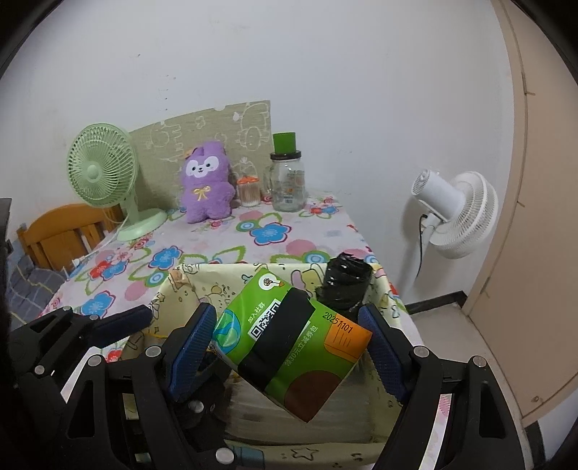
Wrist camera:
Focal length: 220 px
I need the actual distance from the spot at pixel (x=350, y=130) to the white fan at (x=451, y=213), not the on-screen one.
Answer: 381 millimetres
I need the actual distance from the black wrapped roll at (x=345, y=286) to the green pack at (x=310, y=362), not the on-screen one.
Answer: 78 millimetres
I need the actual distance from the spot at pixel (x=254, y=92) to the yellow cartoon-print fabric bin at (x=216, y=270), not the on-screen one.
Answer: 532 millimetres
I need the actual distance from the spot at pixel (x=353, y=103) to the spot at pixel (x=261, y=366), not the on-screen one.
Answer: 661 millimetres
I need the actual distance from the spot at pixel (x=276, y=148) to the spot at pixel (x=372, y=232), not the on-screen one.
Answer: 461 millimetres
